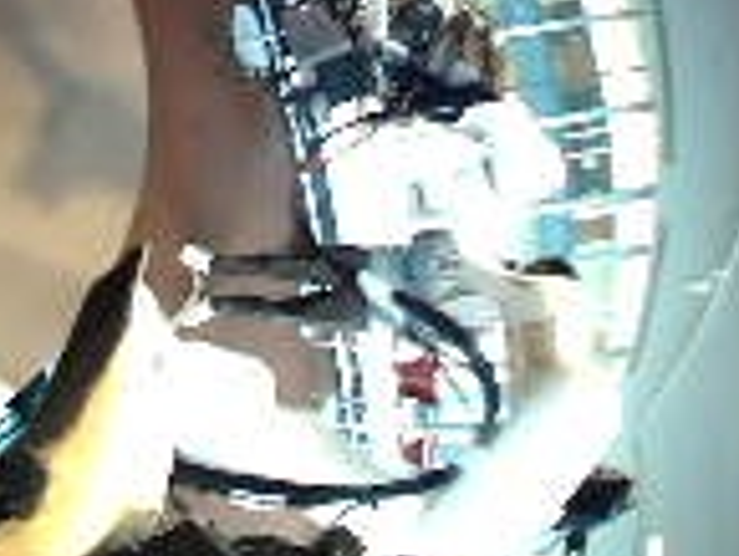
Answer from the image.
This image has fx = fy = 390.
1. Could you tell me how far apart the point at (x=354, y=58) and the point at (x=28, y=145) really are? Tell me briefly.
Roughly 0.405 meters.
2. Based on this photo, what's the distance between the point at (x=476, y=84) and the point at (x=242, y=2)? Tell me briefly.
2.793 meters
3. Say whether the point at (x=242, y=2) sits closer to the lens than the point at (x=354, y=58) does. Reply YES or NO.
NO
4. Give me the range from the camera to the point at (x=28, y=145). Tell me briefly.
It's roughly 0.315 meters from the lens.
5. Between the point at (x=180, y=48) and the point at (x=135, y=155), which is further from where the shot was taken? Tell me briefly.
The point at (x=180, y=48), it's more distant.
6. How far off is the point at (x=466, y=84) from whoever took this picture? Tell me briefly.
Depth: 0.336 meters.
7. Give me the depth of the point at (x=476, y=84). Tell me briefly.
Looks like 0.337 meters.
